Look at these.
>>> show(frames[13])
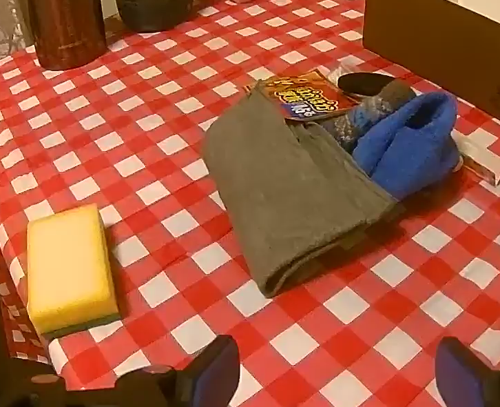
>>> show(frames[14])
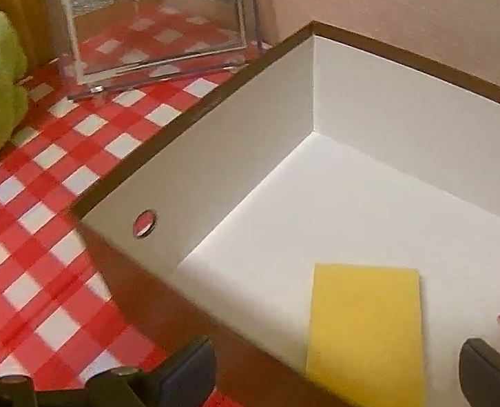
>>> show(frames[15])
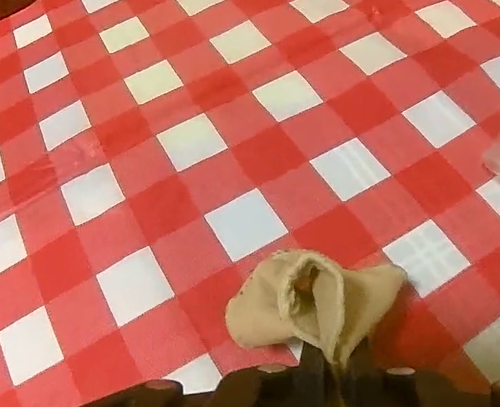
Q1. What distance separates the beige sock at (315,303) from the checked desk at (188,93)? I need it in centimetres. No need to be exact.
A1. 15 cm

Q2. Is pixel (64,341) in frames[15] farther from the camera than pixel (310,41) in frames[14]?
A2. No

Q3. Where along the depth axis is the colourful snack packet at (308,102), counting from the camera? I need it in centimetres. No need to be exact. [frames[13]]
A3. 53 cm

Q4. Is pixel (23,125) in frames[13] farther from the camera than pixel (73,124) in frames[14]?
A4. Yes

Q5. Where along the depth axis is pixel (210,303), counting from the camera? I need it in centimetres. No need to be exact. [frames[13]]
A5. 41 cm

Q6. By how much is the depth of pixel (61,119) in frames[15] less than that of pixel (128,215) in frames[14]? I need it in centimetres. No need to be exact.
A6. 4 cm

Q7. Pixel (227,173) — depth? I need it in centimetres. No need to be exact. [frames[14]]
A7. 39 cm

